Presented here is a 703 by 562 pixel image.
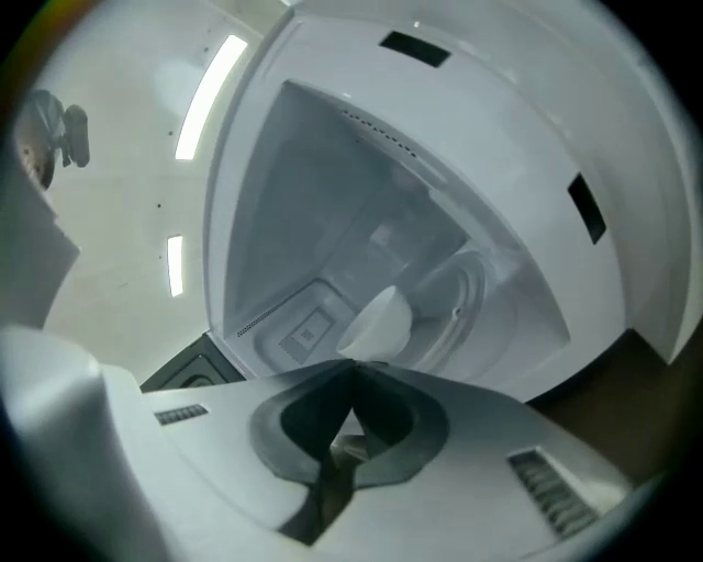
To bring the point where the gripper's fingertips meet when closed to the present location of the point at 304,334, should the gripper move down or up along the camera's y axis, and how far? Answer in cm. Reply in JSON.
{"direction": "down", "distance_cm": 5.9}

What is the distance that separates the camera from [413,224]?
0.994 ft

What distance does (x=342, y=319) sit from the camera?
385 millimetres

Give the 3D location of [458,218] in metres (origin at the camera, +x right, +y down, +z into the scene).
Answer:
(0.075, -0.042, 0.103)

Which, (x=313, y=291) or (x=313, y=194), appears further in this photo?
(x=313, y=291)

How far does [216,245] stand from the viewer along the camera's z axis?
106 mm

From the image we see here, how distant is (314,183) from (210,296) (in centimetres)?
16.3

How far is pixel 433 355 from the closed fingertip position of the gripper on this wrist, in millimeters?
76

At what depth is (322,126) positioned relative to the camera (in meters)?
0.08

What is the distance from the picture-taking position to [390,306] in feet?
0.50

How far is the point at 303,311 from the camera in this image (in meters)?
0.34

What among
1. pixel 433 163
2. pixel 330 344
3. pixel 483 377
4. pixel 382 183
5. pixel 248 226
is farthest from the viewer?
pixel 330 344

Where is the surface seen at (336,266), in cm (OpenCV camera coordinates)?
(-4.0, -2.7, 39.3)

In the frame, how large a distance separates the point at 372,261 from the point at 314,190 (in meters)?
0.25

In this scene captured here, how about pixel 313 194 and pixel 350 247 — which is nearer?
pixel 313 194

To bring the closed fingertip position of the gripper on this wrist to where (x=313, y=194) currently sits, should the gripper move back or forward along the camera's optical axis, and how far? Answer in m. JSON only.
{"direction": "forward", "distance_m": 0.032}

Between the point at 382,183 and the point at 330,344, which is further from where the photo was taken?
the point at 330,344

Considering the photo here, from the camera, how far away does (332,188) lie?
0.15 meters

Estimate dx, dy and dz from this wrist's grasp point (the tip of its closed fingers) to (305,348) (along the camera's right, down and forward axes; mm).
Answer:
(-82, 81, 186)

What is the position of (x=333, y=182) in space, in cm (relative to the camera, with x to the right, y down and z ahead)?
(-1.9, -9.3, 14.8)

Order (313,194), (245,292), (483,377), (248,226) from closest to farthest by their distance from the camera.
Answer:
(483,377) < (248,226) < (313,194) < (245,292)

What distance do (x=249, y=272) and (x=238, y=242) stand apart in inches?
1.99

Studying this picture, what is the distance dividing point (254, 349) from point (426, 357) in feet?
0.75

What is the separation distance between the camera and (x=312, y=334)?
321 mm

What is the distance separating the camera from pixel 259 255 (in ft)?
0.46

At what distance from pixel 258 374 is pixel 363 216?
328mm

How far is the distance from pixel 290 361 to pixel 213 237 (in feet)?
0.76
